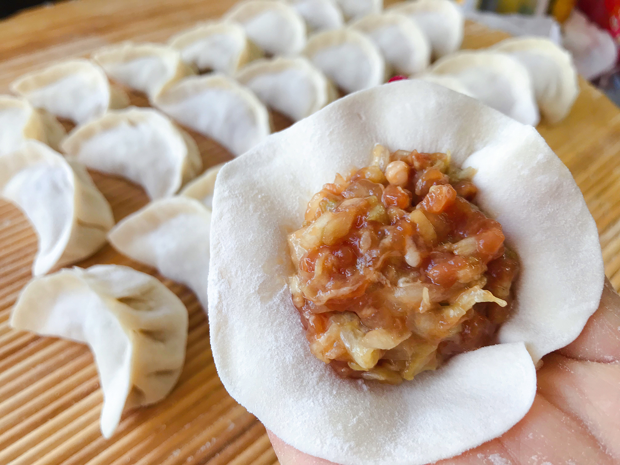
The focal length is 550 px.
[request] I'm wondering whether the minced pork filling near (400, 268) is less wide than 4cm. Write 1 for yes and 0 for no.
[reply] 0
